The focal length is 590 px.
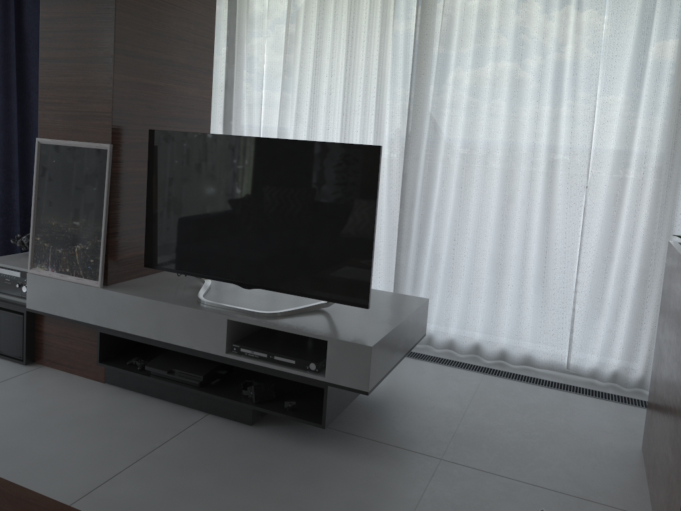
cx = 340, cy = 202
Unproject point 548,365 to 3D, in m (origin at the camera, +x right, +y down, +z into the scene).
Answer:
(1.25, 0.98, 3.53)

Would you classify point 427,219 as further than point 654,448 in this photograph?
Yes

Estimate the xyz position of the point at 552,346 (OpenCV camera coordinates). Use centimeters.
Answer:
(127, 86, 352)

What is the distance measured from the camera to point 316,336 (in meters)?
2.41

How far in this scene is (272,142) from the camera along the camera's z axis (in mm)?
2661

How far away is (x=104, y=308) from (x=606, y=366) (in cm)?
277

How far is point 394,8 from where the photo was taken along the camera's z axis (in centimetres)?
375

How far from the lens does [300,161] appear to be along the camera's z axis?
2611 millimetres

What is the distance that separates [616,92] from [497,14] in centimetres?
83

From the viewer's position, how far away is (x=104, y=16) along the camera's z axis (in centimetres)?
281

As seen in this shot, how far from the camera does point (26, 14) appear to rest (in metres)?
4.15

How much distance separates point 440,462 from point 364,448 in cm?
33

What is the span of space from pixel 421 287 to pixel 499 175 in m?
0.87

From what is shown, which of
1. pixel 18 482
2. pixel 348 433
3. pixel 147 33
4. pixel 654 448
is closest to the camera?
pixel 18 482

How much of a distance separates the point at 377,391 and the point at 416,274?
3.03ft

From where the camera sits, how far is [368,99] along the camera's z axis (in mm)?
3893

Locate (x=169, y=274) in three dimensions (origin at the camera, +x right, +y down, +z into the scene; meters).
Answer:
(-0.94, 0.39, 3.24)

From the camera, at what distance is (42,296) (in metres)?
3.02

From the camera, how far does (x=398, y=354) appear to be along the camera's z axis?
8.76 feet

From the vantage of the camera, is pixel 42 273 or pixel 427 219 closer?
pixel 42 273

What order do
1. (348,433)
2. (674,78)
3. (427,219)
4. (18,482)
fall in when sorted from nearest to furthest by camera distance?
1. (18,482)
2. (348,433)
3. (674,78)
4. (427,219)

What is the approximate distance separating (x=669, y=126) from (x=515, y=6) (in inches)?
43.5

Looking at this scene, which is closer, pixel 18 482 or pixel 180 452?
pixel 18 482
